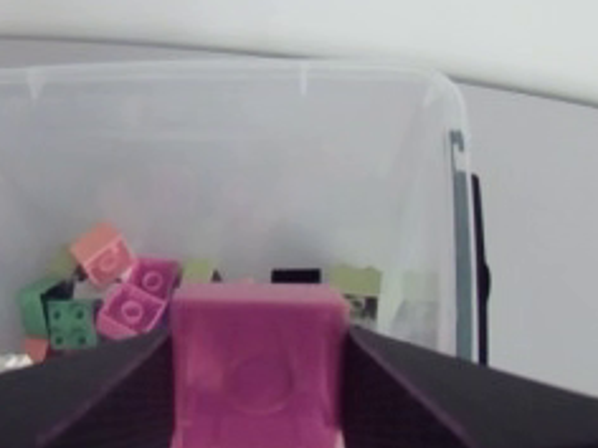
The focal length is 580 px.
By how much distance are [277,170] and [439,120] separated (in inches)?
3.79

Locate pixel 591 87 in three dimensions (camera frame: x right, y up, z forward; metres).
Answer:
(0.260, 0.116, 0.453)

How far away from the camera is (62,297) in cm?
35.3

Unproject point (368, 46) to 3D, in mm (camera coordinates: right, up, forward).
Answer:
(63, 156, 492)

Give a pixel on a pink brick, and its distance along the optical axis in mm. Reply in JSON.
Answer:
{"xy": [254, 348], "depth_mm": 105}

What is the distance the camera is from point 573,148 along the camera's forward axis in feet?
1.420

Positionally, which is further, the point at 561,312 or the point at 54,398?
the point at 561,312

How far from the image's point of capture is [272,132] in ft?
0.918

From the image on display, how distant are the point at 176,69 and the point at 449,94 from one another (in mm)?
125

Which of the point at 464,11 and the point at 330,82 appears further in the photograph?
the point at 464,11

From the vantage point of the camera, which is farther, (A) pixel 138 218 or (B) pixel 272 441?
(A) pixel 138 218

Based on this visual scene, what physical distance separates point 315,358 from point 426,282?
157 millimetres

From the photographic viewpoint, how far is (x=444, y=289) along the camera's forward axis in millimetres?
218

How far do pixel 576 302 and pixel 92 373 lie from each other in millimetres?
365

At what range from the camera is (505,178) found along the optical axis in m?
0.423

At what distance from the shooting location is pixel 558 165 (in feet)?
1.396

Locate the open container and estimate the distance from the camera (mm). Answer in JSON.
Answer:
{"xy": [188, 82], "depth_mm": 257}

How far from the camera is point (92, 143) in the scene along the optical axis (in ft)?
0.974

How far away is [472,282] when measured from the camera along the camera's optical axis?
207mm
